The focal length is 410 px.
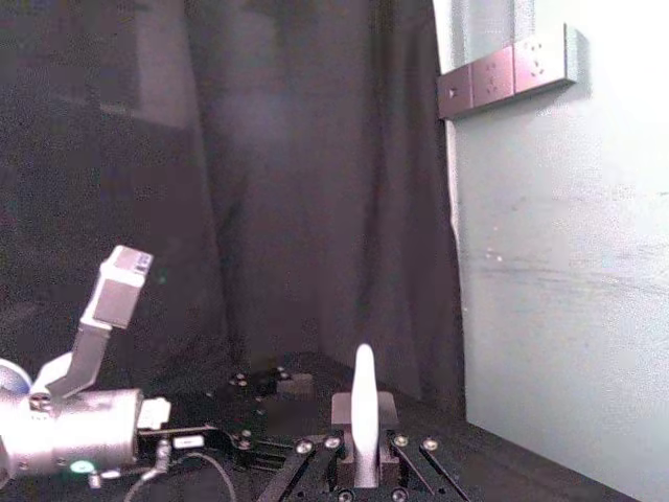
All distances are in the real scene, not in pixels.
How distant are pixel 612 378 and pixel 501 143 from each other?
44.1 centimetres

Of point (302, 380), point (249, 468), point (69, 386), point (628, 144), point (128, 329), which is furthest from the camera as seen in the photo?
point (128, 329)

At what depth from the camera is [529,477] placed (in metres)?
0.42

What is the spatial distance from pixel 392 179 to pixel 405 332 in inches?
12.75

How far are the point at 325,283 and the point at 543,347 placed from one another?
16.67 inches

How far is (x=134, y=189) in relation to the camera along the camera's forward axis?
0.68 metres

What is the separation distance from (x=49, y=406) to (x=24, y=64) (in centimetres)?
55.7

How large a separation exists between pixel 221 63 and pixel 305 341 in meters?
0.55

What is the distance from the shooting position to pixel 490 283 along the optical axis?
0.82 meters

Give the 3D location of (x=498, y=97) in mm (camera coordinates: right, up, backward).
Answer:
(289, 272, -722)

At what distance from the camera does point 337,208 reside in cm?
83.2

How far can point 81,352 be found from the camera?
27.7cm

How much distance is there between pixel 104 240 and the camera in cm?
66.7

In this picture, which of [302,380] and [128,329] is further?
[128,329]

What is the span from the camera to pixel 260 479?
1.426ft

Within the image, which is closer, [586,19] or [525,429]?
[586,19]

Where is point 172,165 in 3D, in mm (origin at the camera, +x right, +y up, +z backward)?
(-275, 148, -702)

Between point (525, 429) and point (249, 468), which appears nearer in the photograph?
point (249, 468)

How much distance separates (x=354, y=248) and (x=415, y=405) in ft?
1.14

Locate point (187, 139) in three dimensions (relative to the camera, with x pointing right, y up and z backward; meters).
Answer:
(-0.253, 0.194, -0.708)

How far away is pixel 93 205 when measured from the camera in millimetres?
657

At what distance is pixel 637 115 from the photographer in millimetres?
587

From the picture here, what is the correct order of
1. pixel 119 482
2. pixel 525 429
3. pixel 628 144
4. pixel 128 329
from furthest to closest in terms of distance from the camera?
pixel 525 429, pixel 128 329, pixel 628 144, pixel 119 482
